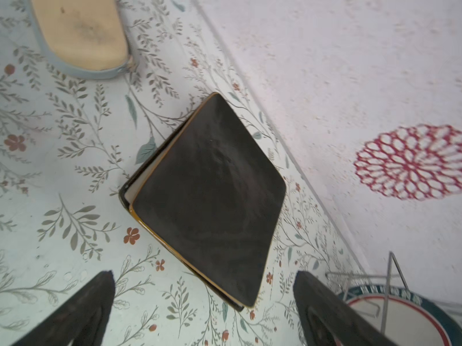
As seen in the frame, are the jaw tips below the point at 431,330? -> No.
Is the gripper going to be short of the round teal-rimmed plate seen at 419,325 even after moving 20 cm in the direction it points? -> No.
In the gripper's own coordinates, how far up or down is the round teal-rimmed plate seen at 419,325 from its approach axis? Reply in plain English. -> The up/down move of the end effector in its own frame that lines it up with the round teal-rimmed plate seen at 419,325 is 22.6 cm down.
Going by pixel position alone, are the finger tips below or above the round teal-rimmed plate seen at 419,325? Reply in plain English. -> In the photo, the finger tips are above the round teal-rimmed plate seen at 419,325.
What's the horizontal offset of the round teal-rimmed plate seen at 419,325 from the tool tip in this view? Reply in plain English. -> The TCP must translate sideways to align with the round teal-rimmed plate seen at 419,325, by 31.8 cm right.
